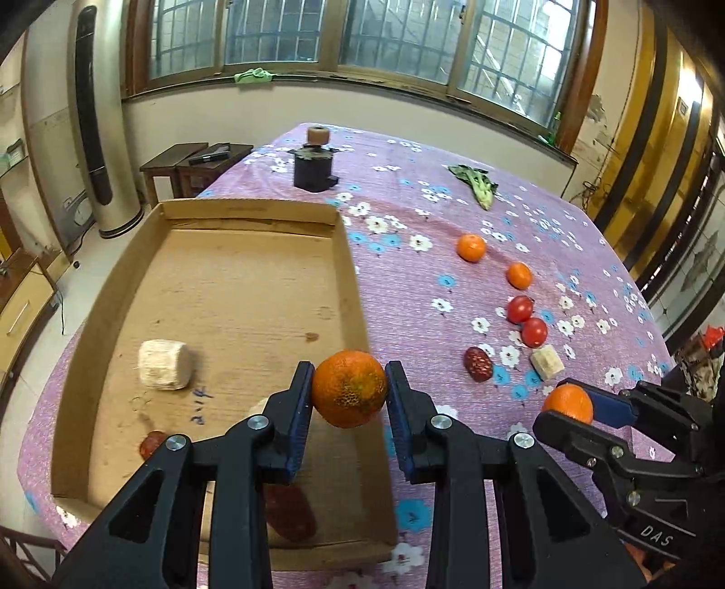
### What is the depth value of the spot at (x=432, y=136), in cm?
116.2 cm or so.

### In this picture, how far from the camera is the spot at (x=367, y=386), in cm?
10.3 cm, roughly.

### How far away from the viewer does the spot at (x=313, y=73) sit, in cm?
104.9 cm from the camera.

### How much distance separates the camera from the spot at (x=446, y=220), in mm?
346 mm from the camera.

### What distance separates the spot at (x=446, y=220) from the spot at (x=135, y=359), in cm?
37.5 cm or so.

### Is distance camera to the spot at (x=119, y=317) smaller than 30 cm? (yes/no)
Yes

